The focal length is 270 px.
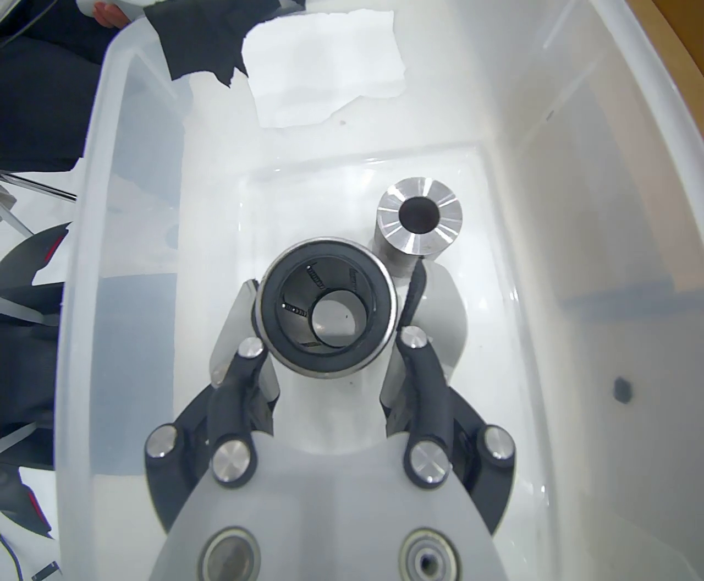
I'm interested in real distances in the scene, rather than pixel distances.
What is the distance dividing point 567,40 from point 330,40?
100 millimetres

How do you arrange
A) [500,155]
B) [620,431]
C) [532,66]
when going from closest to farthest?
[620,431], [532,66], [500,155]

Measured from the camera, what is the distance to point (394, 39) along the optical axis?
0.356 ft

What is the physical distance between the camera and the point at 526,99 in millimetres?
128

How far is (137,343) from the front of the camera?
10.1 cm

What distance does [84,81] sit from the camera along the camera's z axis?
0.31m

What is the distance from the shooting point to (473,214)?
168 millimetres

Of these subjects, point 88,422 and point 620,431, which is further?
point 620,431

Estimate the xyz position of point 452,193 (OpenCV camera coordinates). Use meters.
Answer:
(0.050, -0.039, 0.118)

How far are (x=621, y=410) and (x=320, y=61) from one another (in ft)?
0.64

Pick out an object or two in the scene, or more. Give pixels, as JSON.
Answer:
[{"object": "upright black-rimmed linear bearing", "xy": [327, 321]}]

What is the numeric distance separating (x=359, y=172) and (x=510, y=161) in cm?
9.4

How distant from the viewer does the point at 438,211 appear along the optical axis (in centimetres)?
11.7

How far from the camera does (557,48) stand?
10.2cm

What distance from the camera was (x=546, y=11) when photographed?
3.77 inches

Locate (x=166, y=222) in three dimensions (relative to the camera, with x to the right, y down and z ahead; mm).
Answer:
(-89, -29, 131)

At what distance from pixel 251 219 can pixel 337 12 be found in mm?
122

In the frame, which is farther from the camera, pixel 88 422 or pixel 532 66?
pixel 532 66
